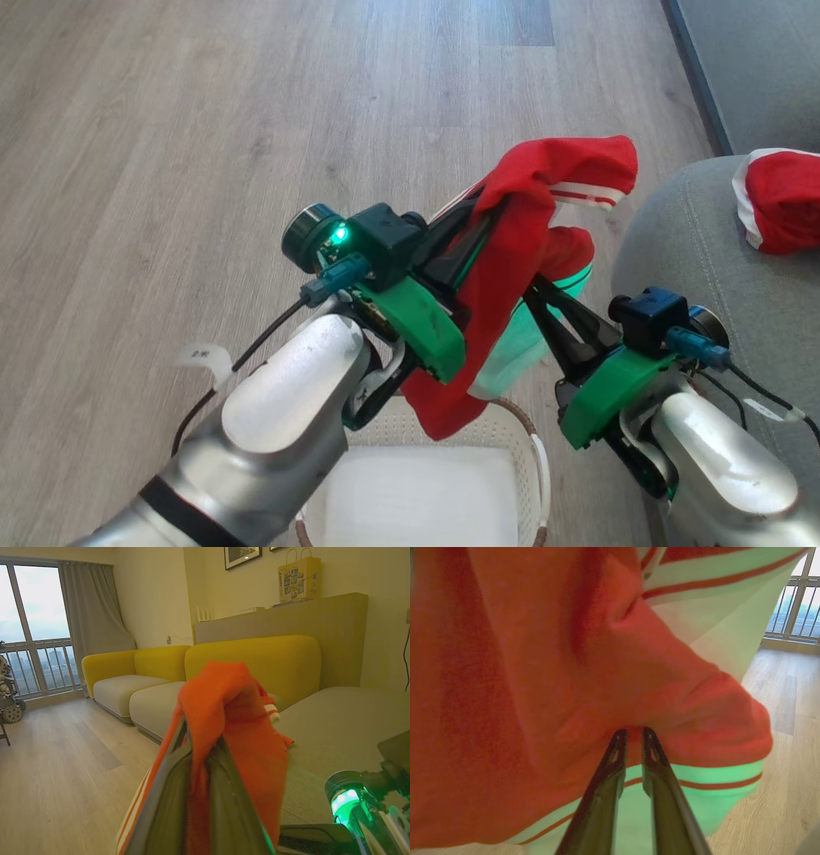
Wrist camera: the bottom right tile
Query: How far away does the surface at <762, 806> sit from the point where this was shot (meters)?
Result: 0.684 meters
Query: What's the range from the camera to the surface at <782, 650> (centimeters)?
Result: 286.8 centimeters
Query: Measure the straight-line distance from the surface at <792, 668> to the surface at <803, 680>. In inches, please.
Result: 14.2 inches
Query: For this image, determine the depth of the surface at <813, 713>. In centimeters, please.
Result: 125.3 centimeters
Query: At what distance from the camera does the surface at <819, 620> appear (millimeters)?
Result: 2667 millimeters
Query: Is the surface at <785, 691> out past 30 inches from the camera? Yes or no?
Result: yes
